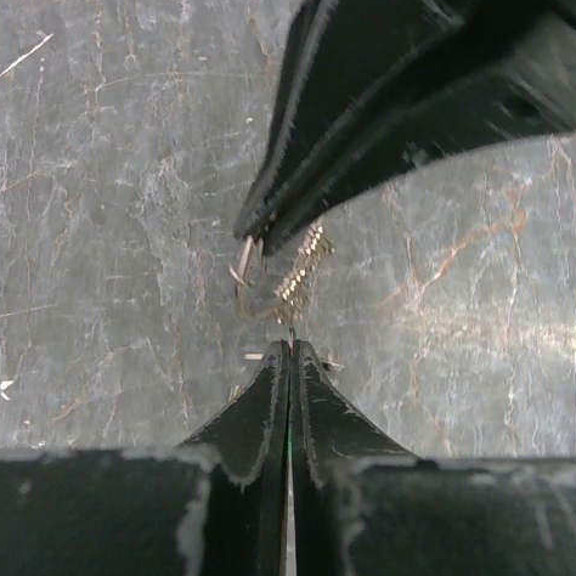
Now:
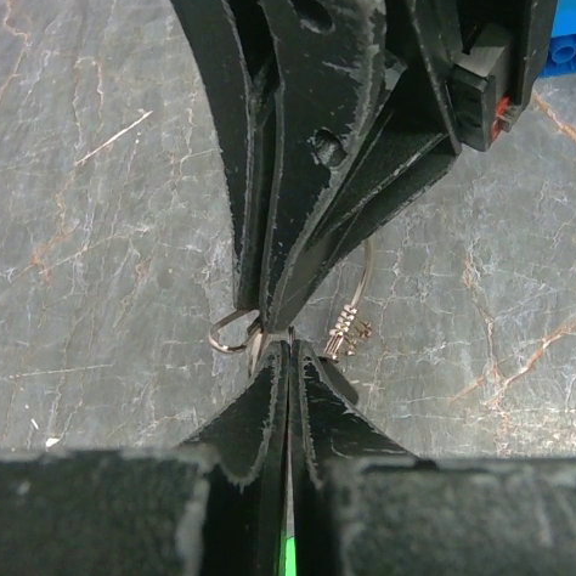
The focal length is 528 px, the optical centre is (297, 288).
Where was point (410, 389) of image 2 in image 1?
[344, 300]
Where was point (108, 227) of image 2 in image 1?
[26, 165]
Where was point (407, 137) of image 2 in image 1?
moved
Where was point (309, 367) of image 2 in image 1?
on the gripper
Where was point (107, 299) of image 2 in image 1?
[39, 240]
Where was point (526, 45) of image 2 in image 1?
moved
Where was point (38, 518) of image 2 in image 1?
on the gripper
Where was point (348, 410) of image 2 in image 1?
on the gripper
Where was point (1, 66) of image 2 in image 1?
out of view
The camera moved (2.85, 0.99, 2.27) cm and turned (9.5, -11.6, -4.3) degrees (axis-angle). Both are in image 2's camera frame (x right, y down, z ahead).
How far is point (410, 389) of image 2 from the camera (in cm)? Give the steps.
Same point in image 1: (344, 300)
Lens distortion: small
Corrected for the turn = (344, 300) rotated by (-9.5, 11.6, 4.3) degrees = (453, 399)
Parallax in x = 453 − 410 = 43 px
Pixels from centre = 453 − 297 = 156 px
Depth = (focal length × move right − pixels from centre × move ahead) / parallax = (528 × 2.85 − 156 × 2.27) / 43 = (1504.8 − 354.12) / 43 = 1150.68 / 43 = 26.8 cm
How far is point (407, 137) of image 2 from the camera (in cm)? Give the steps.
Same point in image 1: it moved, so can't triangulate
Depth ≈ 13.9 cm
